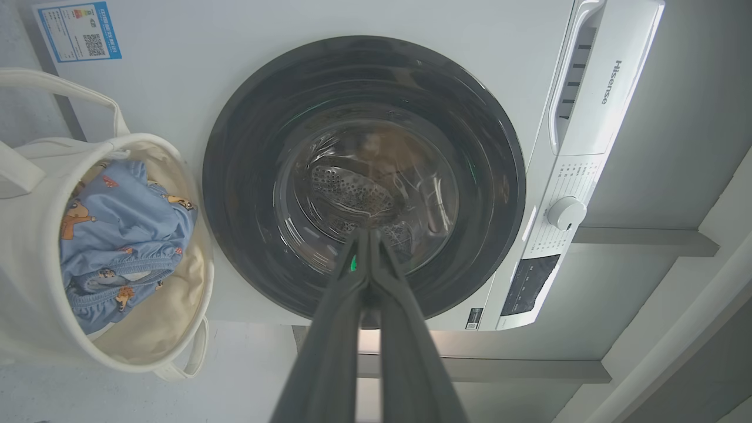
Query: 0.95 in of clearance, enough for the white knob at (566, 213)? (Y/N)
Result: N.
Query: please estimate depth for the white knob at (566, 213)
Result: 0.458 m.
